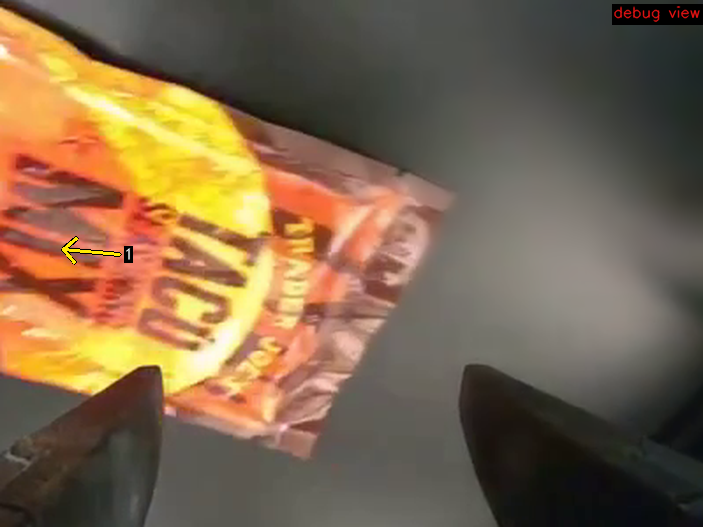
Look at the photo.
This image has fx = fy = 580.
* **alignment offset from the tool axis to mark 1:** 5.9 centimetres left, 1.9 centimetres up
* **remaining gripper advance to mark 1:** 3.3 centimetres
